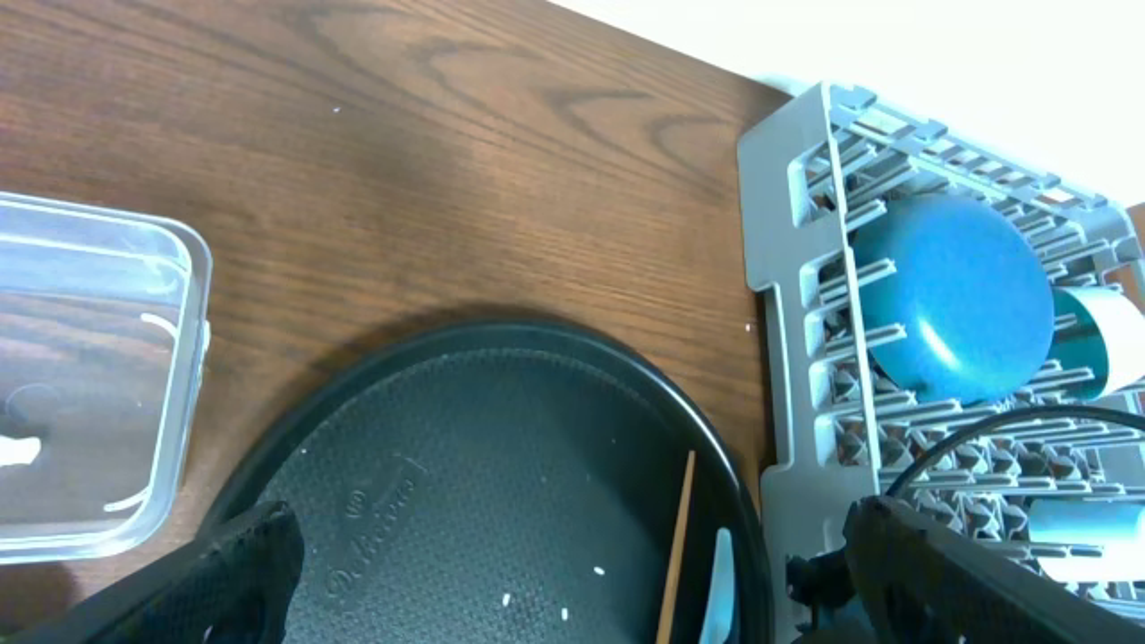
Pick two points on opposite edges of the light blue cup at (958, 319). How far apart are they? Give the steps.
True size ~ 17.5 cm
Endpoints: (941, 195), (970, 400)
Apparent size = sqrt((970 - 941)**2 + (400 - 195)**2) = 207 px
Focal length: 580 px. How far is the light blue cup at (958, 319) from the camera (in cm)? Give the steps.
Depth = focal length * true size / apparent size = 580 * 17.5 / 207 = 49.0 cm
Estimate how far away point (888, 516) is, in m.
0.085
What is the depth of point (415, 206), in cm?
39.6
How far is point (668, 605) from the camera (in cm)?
38.9
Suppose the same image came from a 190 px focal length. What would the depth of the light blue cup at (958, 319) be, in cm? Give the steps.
Depth = focal length * true size / apparent size = 190 * 17.5 / 207 = 16.1 cm
